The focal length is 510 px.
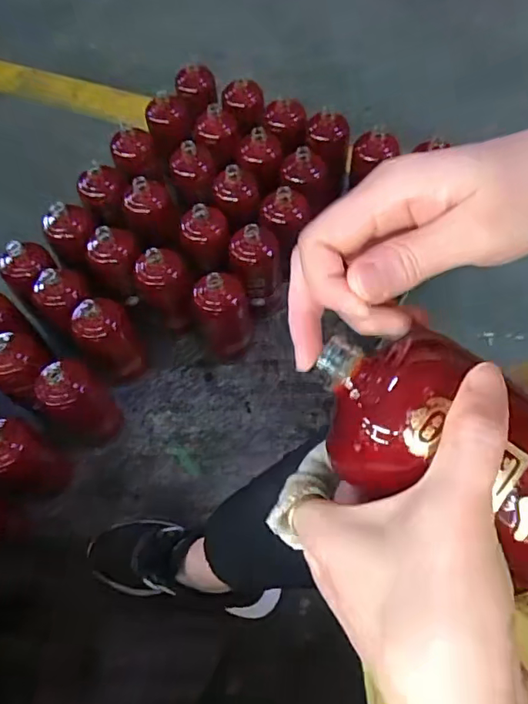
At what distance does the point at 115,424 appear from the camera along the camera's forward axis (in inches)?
33.06

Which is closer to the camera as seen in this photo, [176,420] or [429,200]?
[429,200]

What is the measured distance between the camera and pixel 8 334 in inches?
28.68

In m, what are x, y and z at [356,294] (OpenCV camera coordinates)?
(0.038, -0.023, 0.207)

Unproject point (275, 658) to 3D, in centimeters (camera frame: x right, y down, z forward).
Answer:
(1.7, 43.8, 73.4)

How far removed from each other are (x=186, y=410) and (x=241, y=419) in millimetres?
95

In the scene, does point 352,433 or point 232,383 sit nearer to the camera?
point 352,433

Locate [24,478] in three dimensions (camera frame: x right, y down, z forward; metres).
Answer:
(-0.358, 0.189, 0.764)

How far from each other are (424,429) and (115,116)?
61.70 inches

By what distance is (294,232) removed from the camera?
845 mm

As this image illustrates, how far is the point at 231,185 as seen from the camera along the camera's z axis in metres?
0.857

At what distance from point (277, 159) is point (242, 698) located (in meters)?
0.861

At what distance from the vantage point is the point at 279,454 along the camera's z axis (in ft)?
2.592

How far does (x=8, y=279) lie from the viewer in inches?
32.81

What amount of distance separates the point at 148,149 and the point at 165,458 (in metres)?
0.557

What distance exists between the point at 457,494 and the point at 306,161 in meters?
0.779

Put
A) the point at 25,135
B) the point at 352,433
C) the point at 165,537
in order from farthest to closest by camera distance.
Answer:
1. the point at 25,135
2. the point at 165,537
3. the point at 352,433

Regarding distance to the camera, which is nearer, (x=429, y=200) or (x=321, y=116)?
(x=429, y=200)

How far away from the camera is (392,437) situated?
217mm

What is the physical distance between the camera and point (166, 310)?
2.962ft

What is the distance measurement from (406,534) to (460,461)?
0.106ft

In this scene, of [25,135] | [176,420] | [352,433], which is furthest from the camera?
[25,135]

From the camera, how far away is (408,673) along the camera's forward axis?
0.520ft
